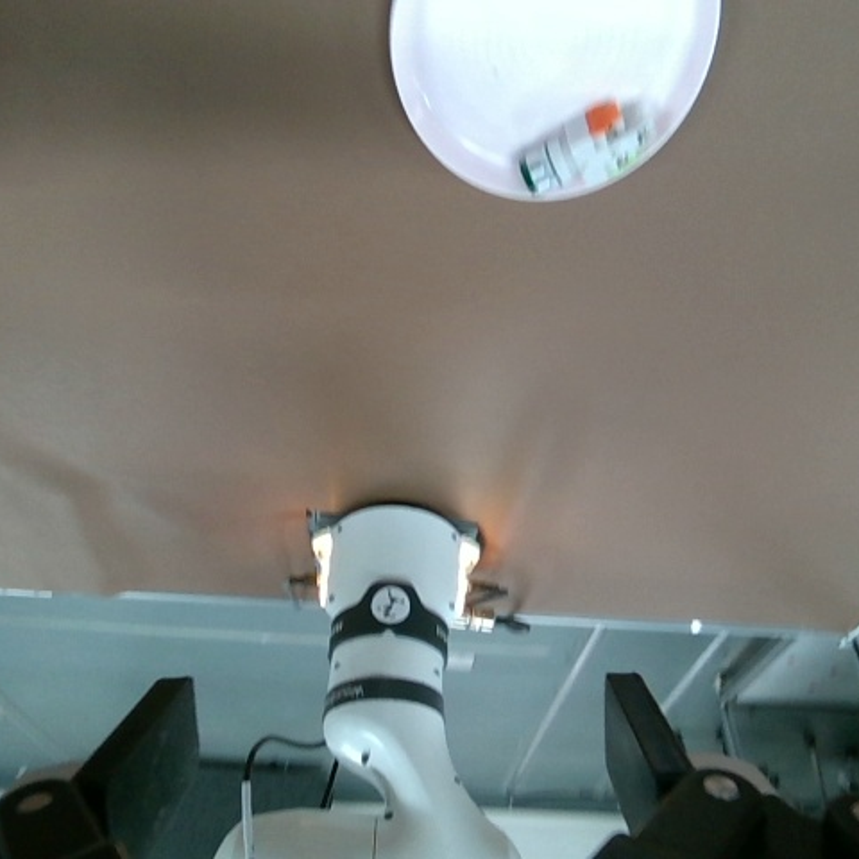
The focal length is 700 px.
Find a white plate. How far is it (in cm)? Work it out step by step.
Location: (491, 72)
Endpoints: (401, 100), (693, 100)
Apparent size = 693 - 401 = 292 px
True size ≈ 17.6 cm
Distance = focal length · true size / apparent size = 700 · 17.6 / 292 = 42.2 cm
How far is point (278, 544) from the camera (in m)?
0.80
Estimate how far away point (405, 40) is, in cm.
39.6
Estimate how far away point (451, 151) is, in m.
0.45
